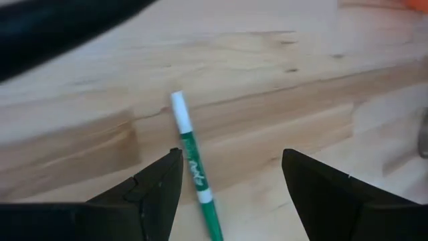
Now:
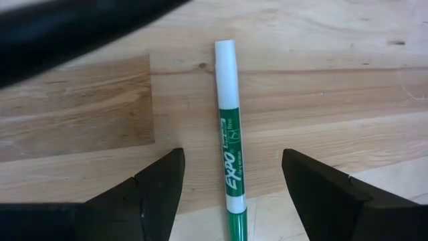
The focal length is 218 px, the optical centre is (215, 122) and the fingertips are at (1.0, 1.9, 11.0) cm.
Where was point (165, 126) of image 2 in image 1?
[146, 151]
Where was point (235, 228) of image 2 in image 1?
[206, 213]
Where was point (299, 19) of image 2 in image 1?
[221, 69]
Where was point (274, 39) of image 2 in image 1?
[207, 84]
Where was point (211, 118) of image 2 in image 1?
[175, 140]
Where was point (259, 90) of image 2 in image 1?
[203, 117]
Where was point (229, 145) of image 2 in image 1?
[191, 156]
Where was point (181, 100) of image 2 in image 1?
[155, 132]
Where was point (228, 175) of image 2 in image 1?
[194, 176]
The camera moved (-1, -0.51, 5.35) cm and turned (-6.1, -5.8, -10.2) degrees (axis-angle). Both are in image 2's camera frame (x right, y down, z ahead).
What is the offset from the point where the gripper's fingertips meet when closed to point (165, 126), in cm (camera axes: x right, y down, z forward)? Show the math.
Same point in image 1: (146, 151)
Lens distortion: small
With the camera's turn undone = (146, 151) rotated by (6.1, 5.8, 10.2) degrees = (168, 117)
Disparity in y = 117 − 126 = -9 px, too small to triangulate
Estimated depth ≈ 9.2 cm
Right of the camera = (x − centre x) × depth ÷ focal length = (165 − 215) × 9.2 ÷ 218 = -2.1 cm
Down from the camera = (y − centre y) × depth ÷ focal length = (126 − 122) × 9.2 ÷ 218 = 0.2 cm
From the fingertips = (right, down, depth) − fingertips = (-2.1, 0.2, 9.2) − (1.0, 1.9, 11.0) = (-3.1, -1.7, -1.8) cm
Would the fingertips close on that exact spot? no
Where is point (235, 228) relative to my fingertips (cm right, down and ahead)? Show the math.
Same point in image 1: (206, 213)
Lens distortion: small
With the camera's turn undone = (206, 213) rotated by (6.1, 5.8, 10.2) degrees = (215, 186)
Disparity in y = 186 − 228 = -42 px
Pixels from centre = 186 − 122 = 64 px
Depth = (focal length × move down − pixels from centre × move ahead) ÷ disparity = (218 × (-0.51) − 64 × 5.35) ÷ (-42) = (-111.18 − 342.4) ÷ (-42) = -453.58 ÷ (-42) = 10.8 cm
Right of the camera = (x − centre x) × depth ÷ focal length = (235 − 215) × 10.8 ÷ 218 = 1.0 cm
Down from the camera = (y − centre y) × depth ÷ focal length = (228 − 122) × 10.8 ÷ 218 = 5.3 cm
From the fingertips = (right, down, depth) − fingertips = (1.0, 5.3, 10.8) − (1.0, 1.9, 11.0) = (0.0, 3.4, -0.2) cm
Would the fingertips close on that exact spot? no
